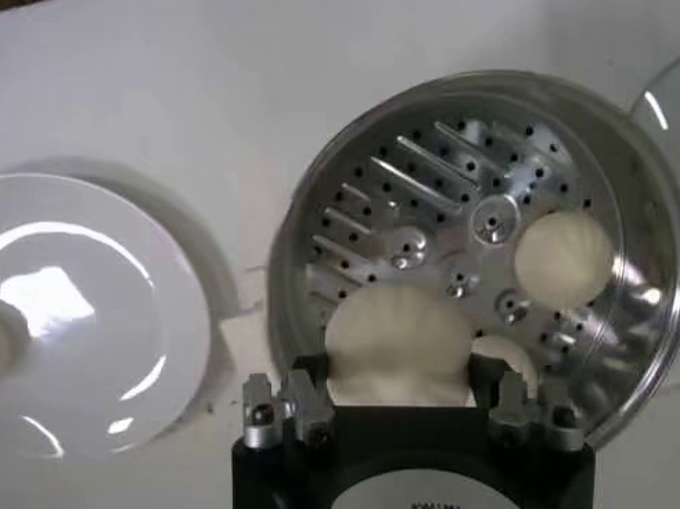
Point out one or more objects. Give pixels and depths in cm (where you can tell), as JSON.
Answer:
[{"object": "steamer", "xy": [665, 278], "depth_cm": 31.8}, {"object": "held baozi", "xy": [399, 343]}]

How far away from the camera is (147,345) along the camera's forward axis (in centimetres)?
52.1

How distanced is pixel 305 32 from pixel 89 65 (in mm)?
211

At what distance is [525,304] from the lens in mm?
375

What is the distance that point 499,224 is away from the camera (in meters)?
0.359

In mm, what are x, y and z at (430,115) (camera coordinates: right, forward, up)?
(67, 338, 103)

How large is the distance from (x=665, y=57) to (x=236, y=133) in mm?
472

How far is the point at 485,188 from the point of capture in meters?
0.352

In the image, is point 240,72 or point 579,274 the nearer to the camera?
point 579,274

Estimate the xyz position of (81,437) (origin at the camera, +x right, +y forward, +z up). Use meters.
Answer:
(-0.294, 0.542, -0.210)

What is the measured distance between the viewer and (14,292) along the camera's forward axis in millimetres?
507

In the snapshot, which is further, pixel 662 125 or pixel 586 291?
pixel 662 125

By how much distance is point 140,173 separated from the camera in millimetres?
488

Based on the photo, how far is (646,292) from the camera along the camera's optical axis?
33.9 centimetres

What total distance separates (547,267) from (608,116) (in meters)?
0.113

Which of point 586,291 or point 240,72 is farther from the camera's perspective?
point 240,72

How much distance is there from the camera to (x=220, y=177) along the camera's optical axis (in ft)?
1.610

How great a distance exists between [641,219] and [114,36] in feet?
1.635
